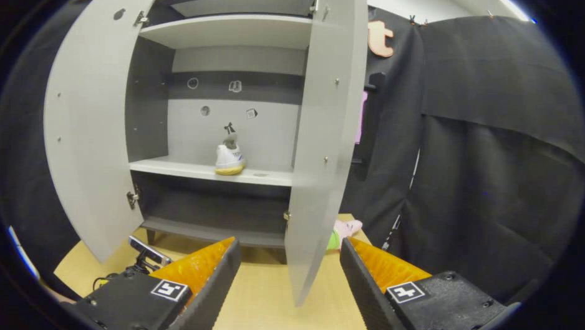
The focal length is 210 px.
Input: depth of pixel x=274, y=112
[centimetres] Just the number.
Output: 68.1
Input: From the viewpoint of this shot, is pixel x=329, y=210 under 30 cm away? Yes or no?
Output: yes
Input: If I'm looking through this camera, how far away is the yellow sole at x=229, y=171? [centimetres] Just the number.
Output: 45.6
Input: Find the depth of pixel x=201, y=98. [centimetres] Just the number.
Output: 63.4
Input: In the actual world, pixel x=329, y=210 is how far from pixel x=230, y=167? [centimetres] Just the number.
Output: 31.6
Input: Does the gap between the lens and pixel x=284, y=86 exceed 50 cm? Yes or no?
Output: yes
